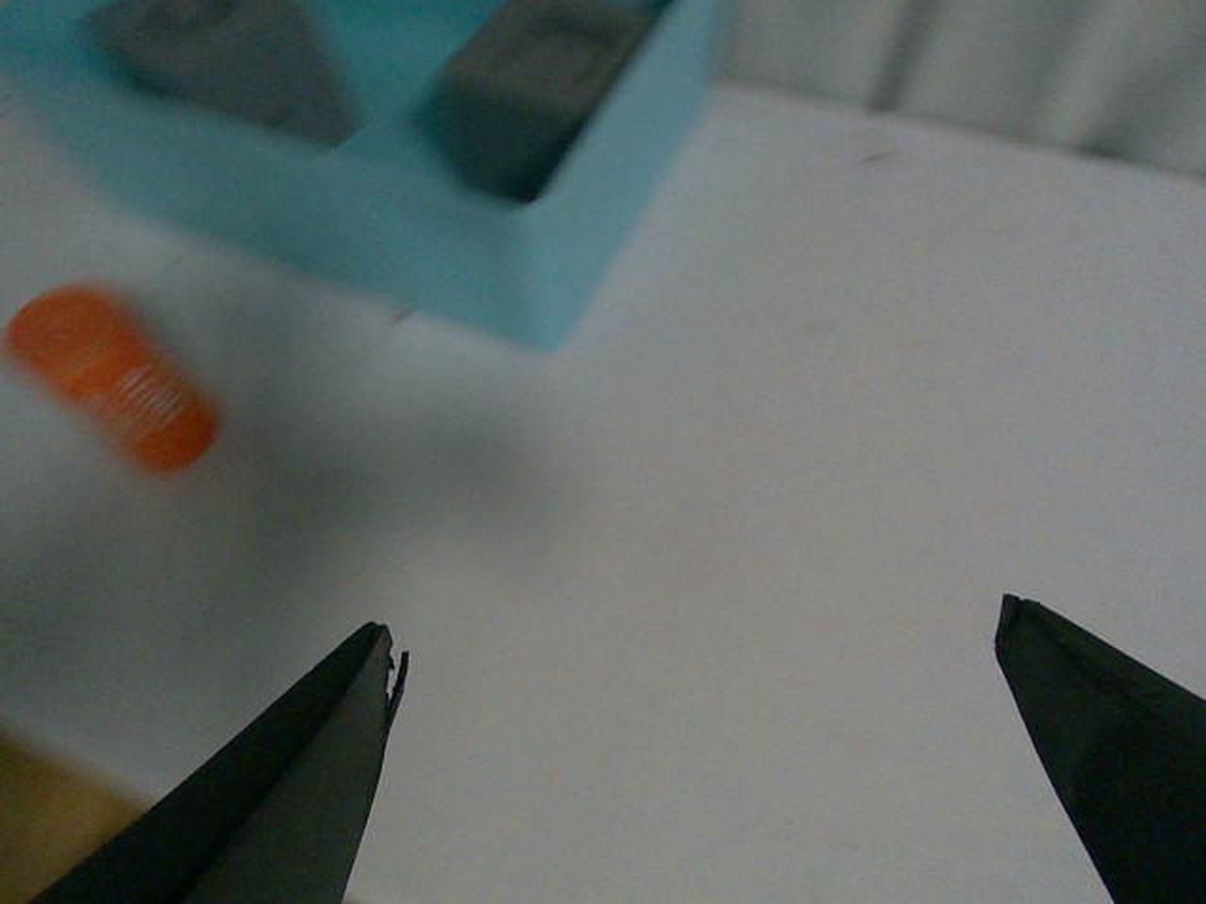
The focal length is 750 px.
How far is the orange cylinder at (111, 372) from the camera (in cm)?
31.7
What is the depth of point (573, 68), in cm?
38.5
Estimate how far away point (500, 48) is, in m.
0.392
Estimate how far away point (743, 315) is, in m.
0.409
